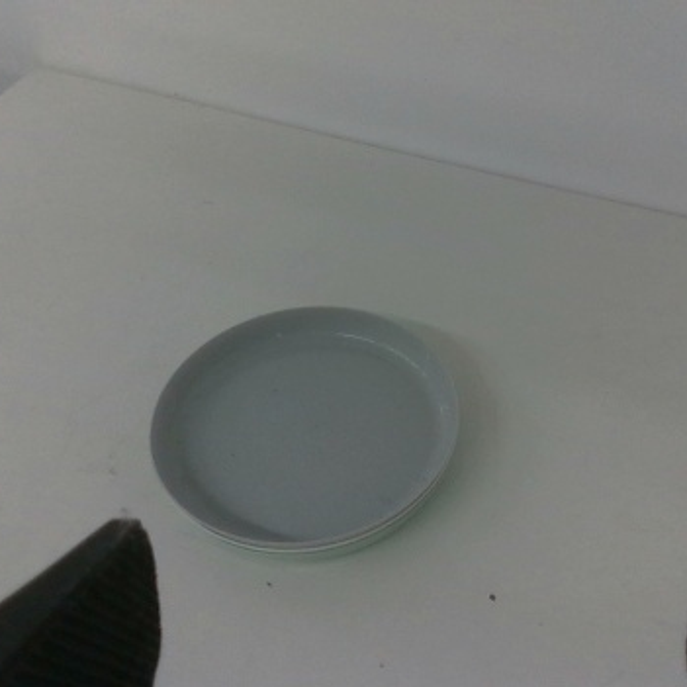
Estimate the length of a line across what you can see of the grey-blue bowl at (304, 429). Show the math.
Physical span: about 18.8 cm
Edges: (151, 430), (458, 430)
Apparent span = 458 - 151 = 307 px
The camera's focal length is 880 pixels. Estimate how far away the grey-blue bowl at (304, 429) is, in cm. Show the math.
Distance from the camera = focal length * physical span / apparent span = 880 * 18.8 / 307 = 53.9 cm
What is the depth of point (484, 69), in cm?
65.8
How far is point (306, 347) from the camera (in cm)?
59.8
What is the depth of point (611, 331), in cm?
59.7
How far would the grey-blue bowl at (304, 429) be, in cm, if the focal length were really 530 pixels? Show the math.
Distance from the camera = focal length * physical span / apparent span = 530 * 18.8 / 307 = 32.5 cm
